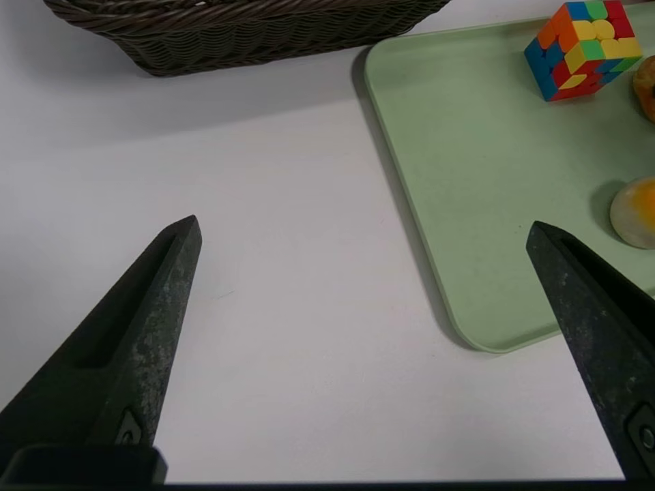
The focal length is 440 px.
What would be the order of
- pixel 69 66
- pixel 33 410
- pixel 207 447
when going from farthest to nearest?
pixel 69 66, pixel 207 447, pixel 33 410

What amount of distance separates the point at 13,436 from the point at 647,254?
0.43 metres

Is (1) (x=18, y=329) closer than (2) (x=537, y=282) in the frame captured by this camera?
Yes

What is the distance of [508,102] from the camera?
1.254 feet

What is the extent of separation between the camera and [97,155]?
0.32m

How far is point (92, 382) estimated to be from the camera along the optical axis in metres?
0.07

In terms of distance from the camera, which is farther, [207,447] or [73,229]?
[73,229]

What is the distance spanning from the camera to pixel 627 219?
34.3cm

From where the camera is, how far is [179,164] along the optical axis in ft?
1.06

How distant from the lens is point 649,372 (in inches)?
3.01

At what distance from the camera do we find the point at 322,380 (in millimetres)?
295

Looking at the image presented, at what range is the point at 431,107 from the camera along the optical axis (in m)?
0.37

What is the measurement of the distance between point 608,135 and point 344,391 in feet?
1.07

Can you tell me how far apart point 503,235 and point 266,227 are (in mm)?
185

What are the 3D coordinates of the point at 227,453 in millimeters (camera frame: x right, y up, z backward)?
(-63, -130, -274)

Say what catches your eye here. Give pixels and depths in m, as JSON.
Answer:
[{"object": "multicoloured cube", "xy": [582, 48], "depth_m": 0.338}]

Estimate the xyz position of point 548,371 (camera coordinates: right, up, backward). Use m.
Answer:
(0.164, -0.093, -0.321)

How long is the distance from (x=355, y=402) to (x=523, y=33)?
0.36m
